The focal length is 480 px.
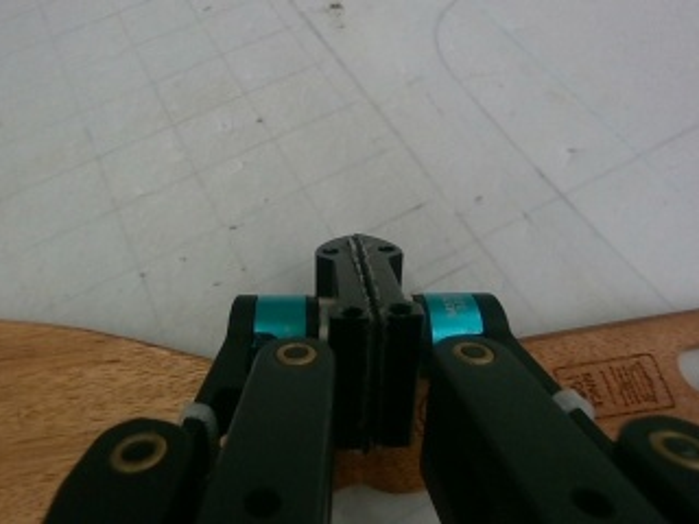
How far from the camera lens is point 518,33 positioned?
0.148 meters

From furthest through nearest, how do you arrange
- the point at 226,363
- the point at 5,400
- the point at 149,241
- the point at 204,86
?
the point at 204,86 → the point at 149,241 → the point at 5,400 → the point at 226,363

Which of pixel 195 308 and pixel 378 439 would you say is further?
pixel 195 308

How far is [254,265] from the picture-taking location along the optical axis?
114mm

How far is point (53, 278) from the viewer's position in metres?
0.113

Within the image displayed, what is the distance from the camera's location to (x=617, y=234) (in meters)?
0.117

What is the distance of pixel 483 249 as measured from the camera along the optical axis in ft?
0.379

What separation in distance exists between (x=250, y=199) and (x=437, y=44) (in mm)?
76

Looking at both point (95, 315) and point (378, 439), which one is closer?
point (378, 439)

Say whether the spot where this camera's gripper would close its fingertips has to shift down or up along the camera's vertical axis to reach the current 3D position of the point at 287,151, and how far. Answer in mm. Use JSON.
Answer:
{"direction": "up", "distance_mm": 37}

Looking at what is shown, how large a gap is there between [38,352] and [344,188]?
3.21 inches

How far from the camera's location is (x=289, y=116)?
5.30 inches

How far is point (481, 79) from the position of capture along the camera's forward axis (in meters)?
0.140

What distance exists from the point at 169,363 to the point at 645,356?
0.307ft

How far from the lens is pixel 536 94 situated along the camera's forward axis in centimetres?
13.7

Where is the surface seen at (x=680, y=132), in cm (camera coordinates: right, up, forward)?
(8.5, 3.4, 13.0)

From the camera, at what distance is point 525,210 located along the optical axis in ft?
0.394

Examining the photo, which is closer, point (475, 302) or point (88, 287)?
point (475, 302)

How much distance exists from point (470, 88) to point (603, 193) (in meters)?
0.046

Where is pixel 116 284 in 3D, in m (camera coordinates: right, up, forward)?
(-0.057, -0.006, 0.112)

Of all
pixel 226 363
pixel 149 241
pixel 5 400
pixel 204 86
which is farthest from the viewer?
pixel 204 86

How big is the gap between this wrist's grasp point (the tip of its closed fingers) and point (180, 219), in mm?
46

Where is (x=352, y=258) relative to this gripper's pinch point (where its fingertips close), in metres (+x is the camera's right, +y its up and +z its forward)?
(0.002, 0.007, -0.023)

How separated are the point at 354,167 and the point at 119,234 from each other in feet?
0.211

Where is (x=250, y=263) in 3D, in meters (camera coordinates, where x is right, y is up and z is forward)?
(-0.024, 0.000, 0.114)

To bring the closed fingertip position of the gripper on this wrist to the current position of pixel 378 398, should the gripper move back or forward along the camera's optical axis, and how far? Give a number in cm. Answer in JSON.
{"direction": "back", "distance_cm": 3.7}

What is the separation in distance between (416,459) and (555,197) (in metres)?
0.075
